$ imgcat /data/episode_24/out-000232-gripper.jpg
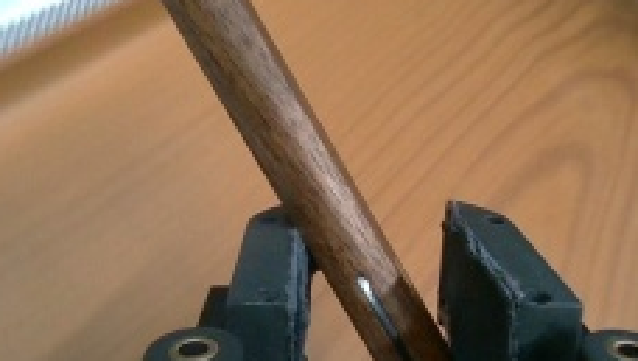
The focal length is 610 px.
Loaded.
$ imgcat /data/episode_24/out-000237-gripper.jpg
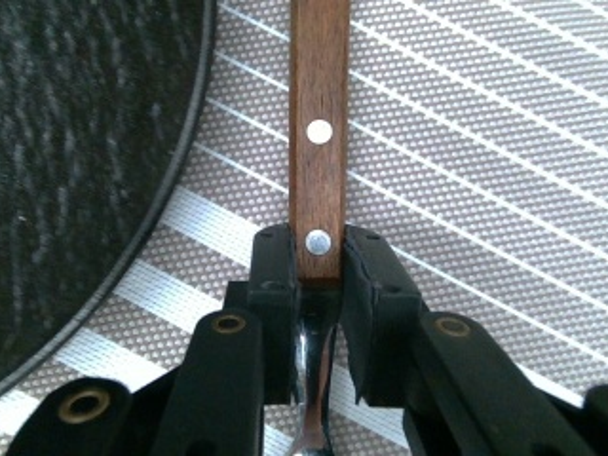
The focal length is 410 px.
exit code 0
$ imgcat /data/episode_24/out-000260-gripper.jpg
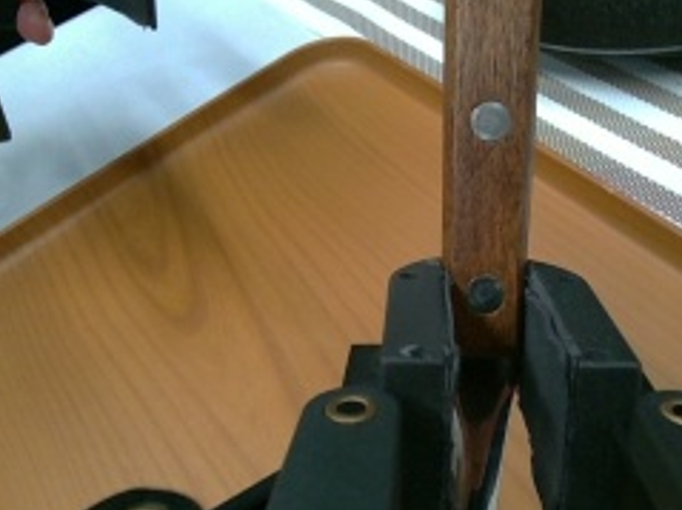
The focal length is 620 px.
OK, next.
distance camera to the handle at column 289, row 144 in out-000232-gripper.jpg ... 9 cm
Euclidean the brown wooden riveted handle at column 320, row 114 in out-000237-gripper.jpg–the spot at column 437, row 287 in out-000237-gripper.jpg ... 6 cm
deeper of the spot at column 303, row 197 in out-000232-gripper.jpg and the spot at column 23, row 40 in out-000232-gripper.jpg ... The spot at column 23, row 40 in out-000232-gripper.jpg
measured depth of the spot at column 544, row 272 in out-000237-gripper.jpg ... 12 cm
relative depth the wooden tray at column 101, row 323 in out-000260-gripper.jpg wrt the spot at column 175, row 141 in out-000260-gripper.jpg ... -6 cm
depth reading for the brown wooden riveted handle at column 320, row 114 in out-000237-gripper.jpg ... 9 cm
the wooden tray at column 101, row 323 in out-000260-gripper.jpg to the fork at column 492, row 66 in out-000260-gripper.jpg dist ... 22 cm
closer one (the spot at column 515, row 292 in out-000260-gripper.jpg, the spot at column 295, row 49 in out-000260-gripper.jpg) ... The spot at column 515, row 292 in out-000260-gripper.jpg
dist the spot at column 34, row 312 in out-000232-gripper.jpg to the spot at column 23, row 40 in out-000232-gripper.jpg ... 9 cm
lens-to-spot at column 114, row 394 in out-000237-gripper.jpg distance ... 5 cm
